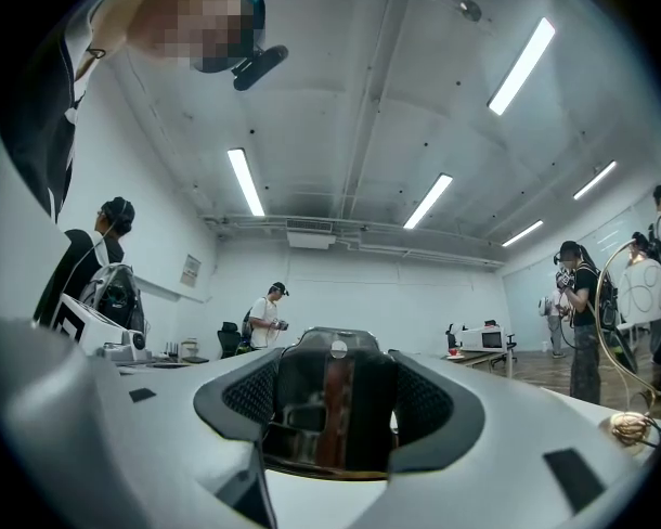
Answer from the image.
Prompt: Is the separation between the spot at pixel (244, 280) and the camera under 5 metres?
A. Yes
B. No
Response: A

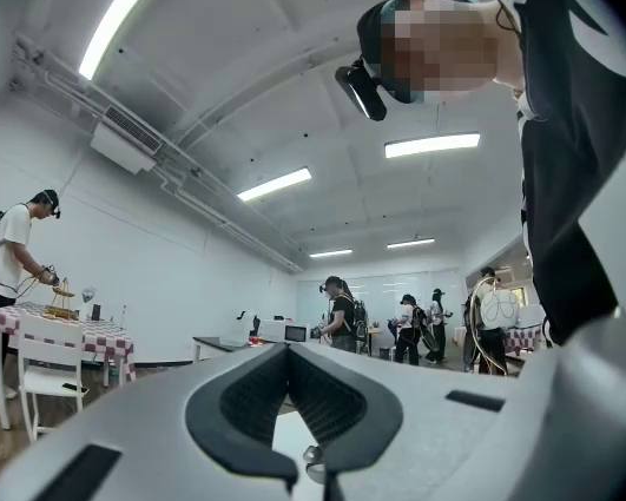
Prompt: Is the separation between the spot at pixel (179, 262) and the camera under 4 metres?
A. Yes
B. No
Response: A

